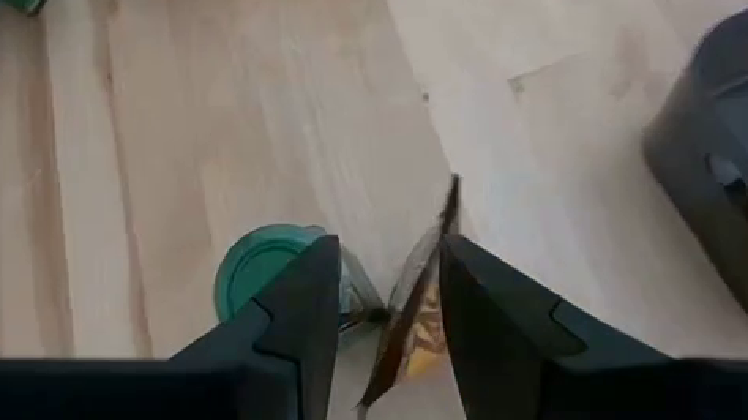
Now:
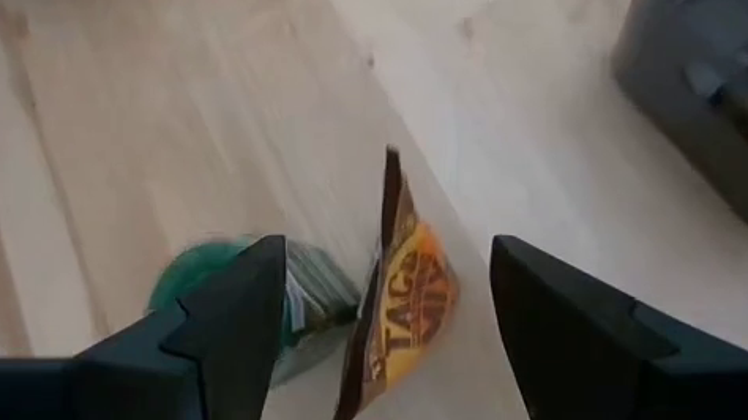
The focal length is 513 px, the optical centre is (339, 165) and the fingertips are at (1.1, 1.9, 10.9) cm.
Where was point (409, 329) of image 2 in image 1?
[431, 335]
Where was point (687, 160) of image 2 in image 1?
[697, 240]
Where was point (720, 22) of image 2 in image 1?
[746, 121]
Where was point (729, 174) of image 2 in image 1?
[733, 258]
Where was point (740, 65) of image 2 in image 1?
out of view
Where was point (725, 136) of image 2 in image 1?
[735, 223]
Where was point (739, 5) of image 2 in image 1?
out of view
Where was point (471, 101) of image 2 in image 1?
[510, 150]
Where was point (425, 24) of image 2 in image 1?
[480, 73]
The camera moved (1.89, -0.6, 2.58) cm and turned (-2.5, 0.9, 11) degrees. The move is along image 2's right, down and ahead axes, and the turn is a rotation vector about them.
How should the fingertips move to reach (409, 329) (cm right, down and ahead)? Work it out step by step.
Same point in image 1: (431, 335)
Lens distortion: small
Corrected for the turn = (431, 335) rotated by (2.5, -0.9, -11) degrees = (450, 291)
Disparity in x = 450 - 409 = 41 px
Pixels from centre = 450 - 339 = 111 px
Depth = (focal length × move right - pixels from centre × move ahead) / disparity = (513 × 1.89 - 111 × 2.58) / 41 = (969.57 - 286.38) / 41 = 683.19 / 41 = 16.7 cm
Right of the camera = (x - centre x) × depth / focal length = (409 - 339) × 16.7 / 513 = 2.3 cm
Down from the camera = (y - centre y) × depth / focal length = (329 - 165) × 16.7 / 513 = 5.3 cm
From the fingertips = (right, down, depth) - fingertips = (2.3, 5.3, 16.7) - (1.1, 1.9, 10.9) = (1.2, 3.4, 5.8) cm
Between the fingers? no
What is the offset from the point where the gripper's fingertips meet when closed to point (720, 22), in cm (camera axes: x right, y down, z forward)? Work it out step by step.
Same point in image 1: (746, 121)
Lens distortion: small
Corrected for the turn = (746, 121) rotated by (2.5, -0.9, -11) degrees = (718, 23)
Disparity in x = 718 - 720 = -2 px, too small to triangulate
Depth ≈ 15.8 cm
Right of the camera ≈ 11.9 cm
Down from the camera ≈ -4.4 cm
From the fingertips = (right, down, depth) - fingertips = (11.9, -4.4, 15.8) - (1.1, 1.9, 10.9) = (10.8, -6.3, 4.9) cm
Between the fingers? no
